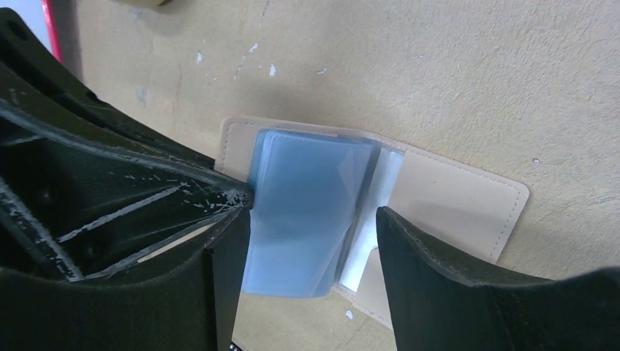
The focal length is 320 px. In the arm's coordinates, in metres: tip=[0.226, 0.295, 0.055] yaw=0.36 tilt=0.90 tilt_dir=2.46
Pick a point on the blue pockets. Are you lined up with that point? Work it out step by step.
Blue pockets: pixel (307, 212)
Spot straight below the gripper: (324, 208)
Gap right in the image ≈ -0.007 m
Gap up in the image ≈ -0.002 m
Image right, in the arm's axes = (cos(yaw), sin(yaw)) = (cos(0.36), sin(0.36)) = (0.936, 0.352)
Image up, in the arm's axes = (-sin(yaw), cos(yaw)) = (-0.352, 0.936)
Move = gap right * image right + gap up * image up = -0.007 * (0.936, 0.352) + (-0.002) * (-0.352, 0.936) = (-0.006, -0.004) m
New position = tip + move = (0.226, 0.295) + (-0.006, -0.004) = (0.220, 0.291) m
Length of the move = sqrt((-0.006)^2 + (-0.004)^2) = 0.007 m
Lined up (within 0.02 m)? 0.007 < 0.02, so yes
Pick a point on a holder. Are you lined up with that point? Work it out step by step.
Holder: pixel (453, 190)
Spot straight below the gripper: (324, 208)
Gap right in the image ≈ 0.055 m
Gap up in the image ≈ 0.009 m
Image right, in the arm's axes = (cos(yaw), sin(yaw)) = (cos(0.36), sin(0.36)) = (0.936, 0.352)
Image up, in the arm's axes = (-sin(yaw), cos(yaw)) = (-0.352, 0.936)
Move = gap right * image right + gap up * image up = 0.055 * (0.936, 0.352) + 0.009 * (-0.352, 0.936) = (0.048, 0.028) m
New position = tip + move = (0.226, 0.295) + (0.048, 0.028) = (0.274, 0.323) m
Length of the move = sqrt(0.048^2 + 0.028^2) = 0.056 m
Lined up (within 0.02 m)? 0.056 >= 0.02, so no
